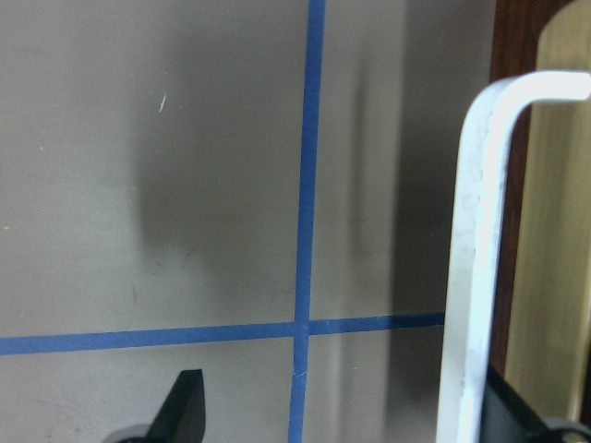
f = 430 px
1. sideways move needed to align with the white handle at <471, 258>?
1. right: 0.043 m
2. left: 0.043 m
1
